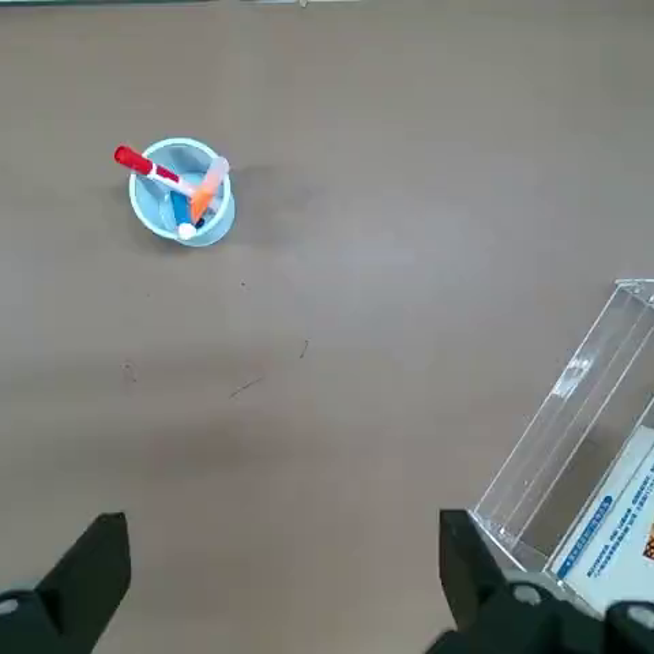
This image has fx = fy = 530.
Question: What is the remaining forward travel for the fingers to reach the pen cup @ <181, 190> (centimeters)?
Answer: 35.8 cm.

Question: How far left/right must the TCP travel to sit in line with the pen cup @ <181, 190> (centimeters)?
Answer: 12.1 cm left.

